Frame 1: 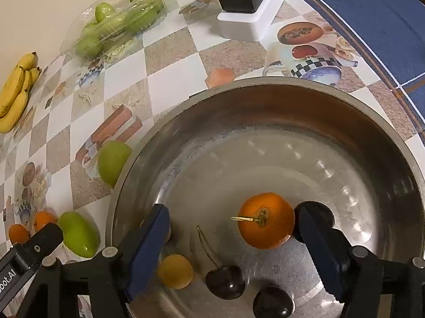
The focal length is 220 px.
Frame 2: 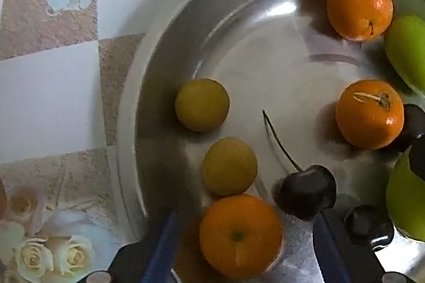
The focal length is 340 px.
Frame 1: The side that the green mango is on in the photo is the left.
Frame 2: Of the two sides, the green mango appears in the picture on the right.
